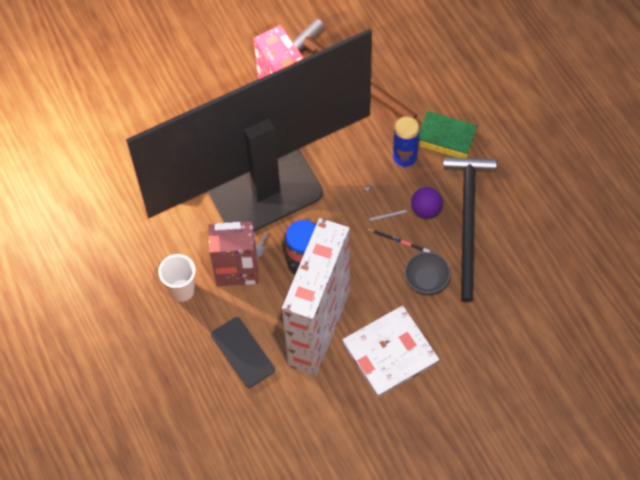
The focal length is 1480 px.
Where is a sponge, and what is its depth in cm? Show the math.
Position in the image: (447, 135)
Edge pixels: (421, 127), (472, 142)
Size in pixels = √((472 - 421)² + (142 - 127)²) = 53 px
Actual size ≈ 11.4 cm
Distance = focal length × actual size / size in pixels = 1480 × 11.4 / 53 = 318.3 cm
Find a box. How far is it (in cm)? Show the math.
Position in the image: (390, 351)
Edge pixels: (360, 368), (421, 333)
Size in pixels = √((421 - 360)² + (368 - 333)²) = 70 px
Actual size ≈ 14.3 cm
Distance = focal length × actual size / size in pixels = 1480 × 14.3 / 70 = 302.3 cm
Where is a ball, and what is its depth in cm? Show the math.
Position in the image: (426, 202)
Edge pixels: (411, 203), (442, 203)
Size in pixels = 442 - 411 = 31 px
Actual size ≈ 6.4 cm
Distance = focal length × actual size / size in pixels = 1480 × 6.4 / 31 = 305.5 cm
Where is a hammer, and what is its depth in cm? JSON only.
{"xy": [468, 215], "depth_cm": 309.4}
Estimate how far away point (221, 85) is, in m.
3.274
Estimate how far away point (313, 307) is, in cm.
270.9
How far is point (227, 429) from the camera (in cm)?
292.9
